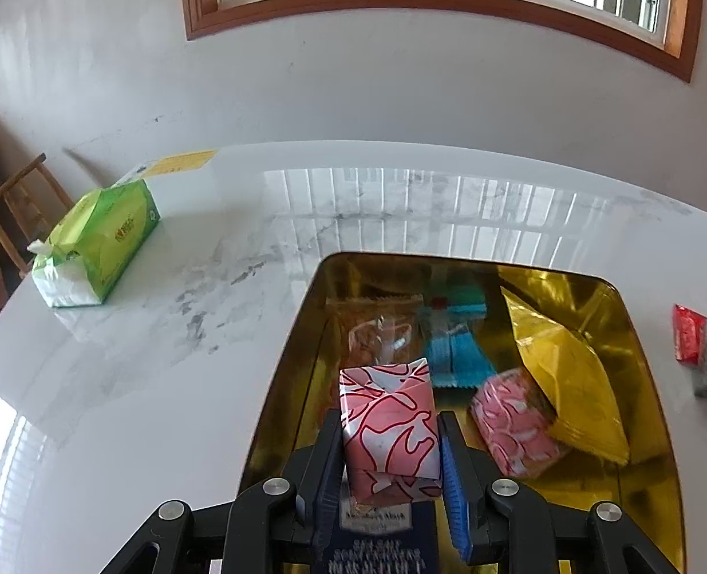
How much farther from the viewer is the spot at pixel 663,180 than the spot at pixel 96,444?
0.650m
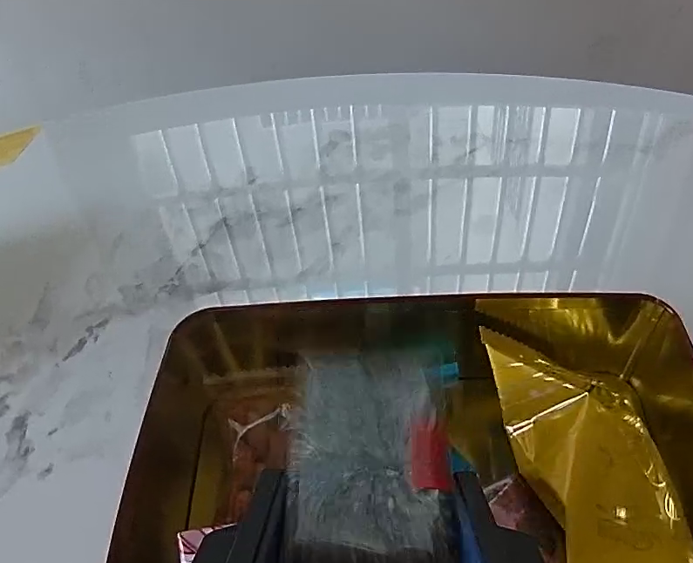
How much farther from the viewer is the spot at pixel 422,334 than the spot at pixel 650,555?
0.063m
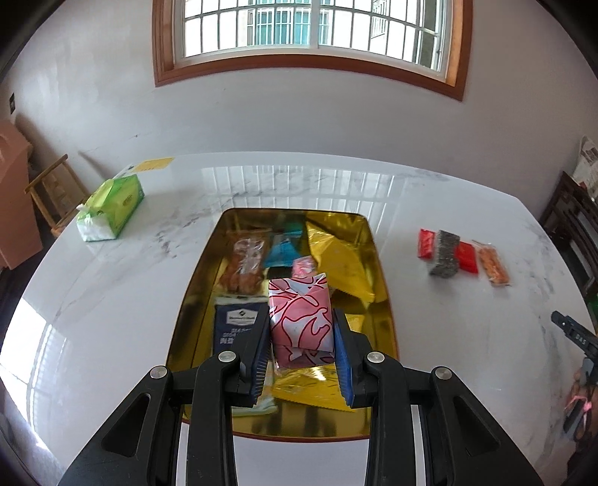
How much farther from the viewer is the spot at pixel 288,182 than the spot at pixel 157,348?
0.229m
